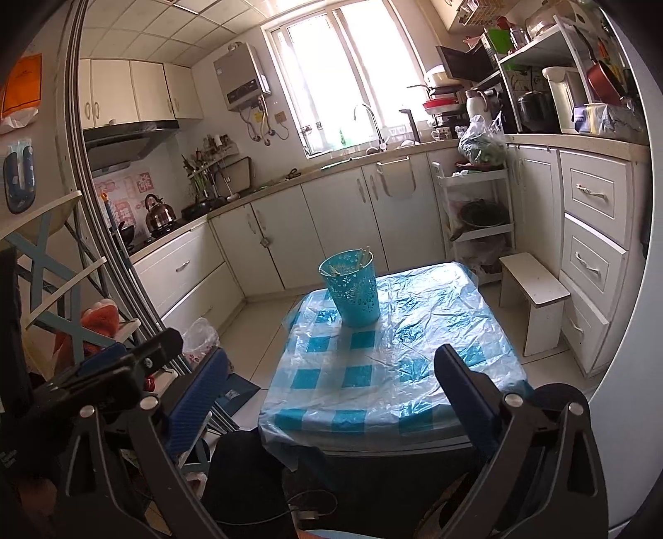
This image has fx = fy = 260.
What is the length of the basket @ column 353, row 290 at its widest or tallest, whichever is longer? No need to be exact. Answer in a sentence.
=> My estimate is 19 cm.
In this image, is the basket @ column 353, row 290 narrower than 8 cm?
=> No.
